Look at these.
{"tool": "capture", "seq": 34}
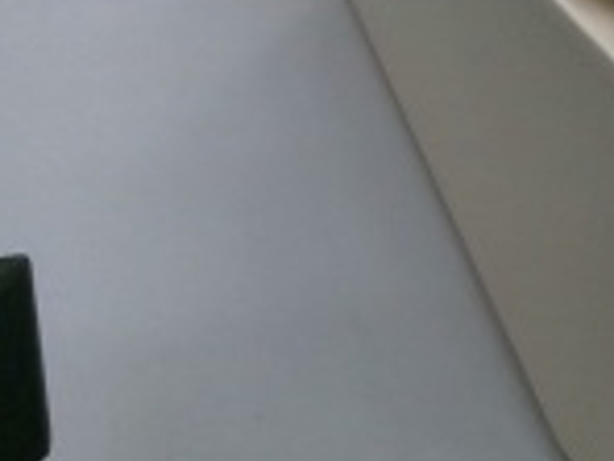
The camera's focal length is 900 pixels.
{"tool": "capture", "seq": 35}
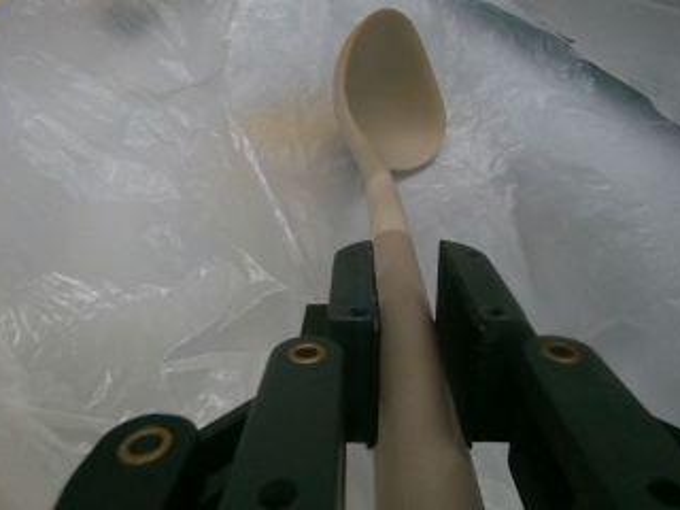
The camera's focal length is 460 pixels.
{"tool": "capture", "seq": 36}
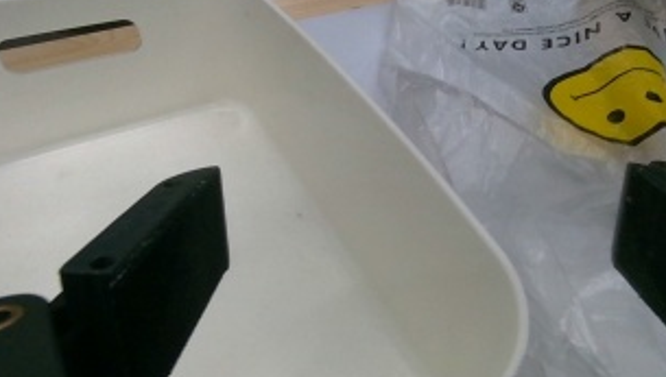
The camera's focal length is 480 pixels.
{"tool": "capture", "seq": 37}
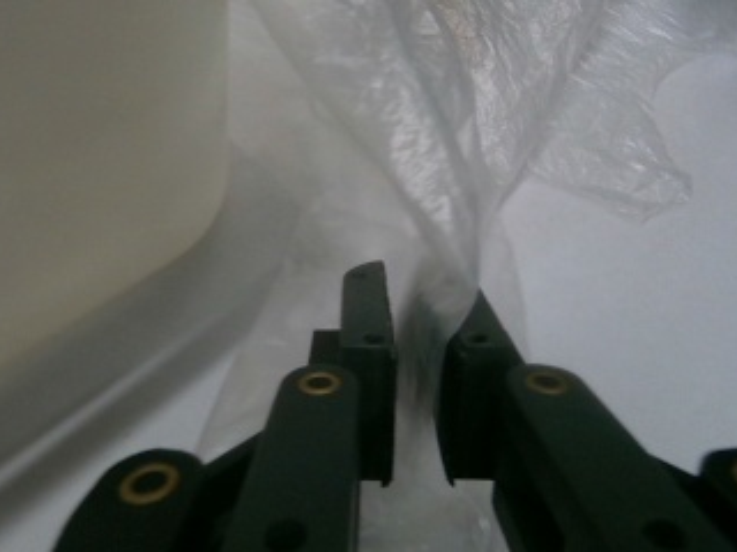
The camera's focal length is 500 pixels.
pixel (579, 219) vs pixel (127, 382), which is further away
Pixel (579, 219) is the farther one.

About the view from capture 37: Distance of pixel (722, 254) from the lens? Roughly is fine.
The depth is 0.17 m.

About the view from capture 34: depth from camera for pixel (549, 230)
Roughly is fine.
About 0.17 m from the camera.

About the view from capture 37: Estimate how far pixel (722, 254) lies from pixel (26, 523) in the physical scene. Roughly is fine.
They're about 0.21 m apart.

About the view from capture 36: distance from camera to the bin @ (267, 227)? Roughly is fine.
Close to 0.27 m.

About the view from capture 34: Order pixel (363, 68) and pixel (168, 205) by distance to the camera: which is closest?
Pixel (168, 205) is closer to the camera.

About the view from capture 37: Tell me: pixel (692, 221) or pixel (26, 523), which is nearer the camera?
Closer: pixel (26, 523)

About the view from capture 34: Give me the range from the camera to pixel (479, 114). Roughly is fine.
The depth is 0.20 m.

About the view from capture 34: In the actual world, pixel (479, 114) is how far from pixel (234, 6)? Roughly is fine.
The distance is about 0.15 m.

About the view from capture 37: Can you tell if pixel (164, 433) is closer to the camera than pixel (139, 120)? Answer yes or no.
No.

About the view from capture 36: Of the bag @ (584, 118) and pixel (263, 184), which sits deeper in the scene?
The bag @ (584, 118) is deeper.

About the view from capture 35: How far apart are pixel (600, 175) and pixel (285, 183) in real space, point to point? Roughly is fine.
About 0.21 m, straight-line.

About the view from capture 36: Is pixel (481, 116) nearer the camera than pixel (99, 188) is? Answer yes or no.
No.

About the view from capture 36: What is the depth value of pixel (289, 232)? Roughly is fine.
Approximately 0.26 m.

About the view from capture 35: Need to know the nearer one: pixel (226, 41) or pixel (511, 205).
I'd say pixel (511, 205).

